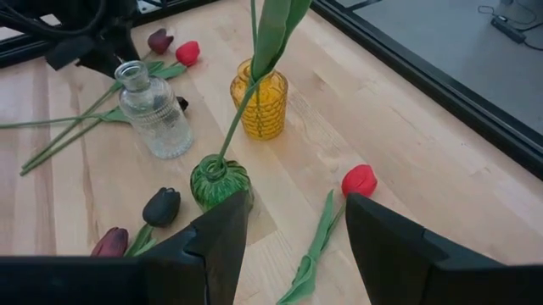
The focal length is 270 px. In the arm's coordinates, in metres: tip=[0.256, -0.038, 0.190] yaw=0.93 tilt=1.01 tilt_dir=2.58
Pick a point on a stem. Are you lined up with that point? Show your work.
Stem: pixel (44, 156)
Going straight down, the gripper lands at: (309, 293)
Gap right in the image ≈ -0.365 m
Gap up in the image ≈ 0.182 m
Image right, in the arm's axes = (cos(yaw), sin(yaw)) = (cos(0.93), sin(0.93)) = (0.598, 0.802)
Image up, in the arm's axes = (-sin(yaw), cos(yaw)) = (-0.802, 0.598)
Move = gap right × image right + gap up × image up = -0.365 × (0.598, 0.802) + 0.182 × (-0.802, 0.598) = (-0.364, -0.184) m
Goal = tip + move = (0.256, -0.038) + (-0.364, -0.184) = (-0.108, -0.222) m
Length of the move = √((-0.364)² + (-0.184)²) = 0.408 m
Lined up (within 0.02 m)? 0.408 ≥ 0.02, so no
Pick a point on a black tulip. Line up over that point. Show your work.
Black tulip: pixel (161, 210)
Going straight down, the gripper lands at: (309, 293)
Gap right in the image ≈ -0.154 m
Gap up in the image ≈ 0.079 m
Image right, in the arm's axes = (cos(yaw), sin(yaw)) = (cos(0.93), sin(0.93)) = (0.598, 0.802)
Image up, in the arm's axes = (-sin(yaw), cos(yaw)) = (-0.802, 0.598)
Move = gap right × image right + gap up × image up = -0.154 × (0.598, 0.802) + 0.079 × (-0.802, 0.598) = (-0.155, -0.076) m
Goal = tip + move = (0.256, -0.038) + (-0.155, -0.076) = (0.101, -0.114) m
Length of the move = √((-0.155)² + (-0.076)²) = 0.173 m
Lined up already (within 0.02 m)? 0.173 ≥ 0.02, so no
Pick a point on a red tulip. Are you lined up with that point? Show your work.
Red tulip: pixel (112, 246)
Going straight down, the gripper lands at: (309, 293)
Gap right in the image ≈ -0.194 m
Gap up in the image ≈ 0.039 m
Image right, in the arm's axes = (cos(yaw), sin(yaw)) = (cos(0.93), sin(0.93)) = (0.598, 0.802)
Image up, in the arm's axes = (-sin(yaw), cos(yaw)) = (-0.802, 0.598)
Move = gap right × image right + gap up × image up = -0.194 × (0.598, 0.802) + 0.039 × (-0.802, 0.598) = (-0.147, -0.132) m
Goal = tip + move = (0.256, -0.038) + (-0.147, -0.132) = (0.109, -0.170) m
Length of the move = √((-0.147)² + (-0.132)²) = 0.198 m
Lined up (within 0.02 m)? 0.198 ≥ 0.02, so no
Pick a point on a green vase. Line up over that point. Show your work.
Green vase: pixel (219, 177)
Going straight down, the gripper lands at: (309, 293)
Gap right in the image ≈ -0.081 m
Gap up in the image ≈ 0.095 m
Image right, in the arm's axes = (cos(yaw), sin(yaw)) = (cos(0.93), sin(0.93)) = (0.598, 0.802)
Image up, in the arm's axes = (-sin(yaw), cos(yaw)) = (-0.802, 0.598)
Move = gap right × image right + gap up × image up = -0.081 × (0.598, 0.802) + 0.095 × (-0.802, 0.598) = (-0.125, -0.008) m
Goal = tip + move = (0.256, -0.038) + (-0.125, -0.008) = (0.131, -0.046) m
Length of the move = √((-0.125)² + (-0.008)²) = 0.125 m
Lined up already (within 0.02 m)? 0.125 ≥ 0.02, so no
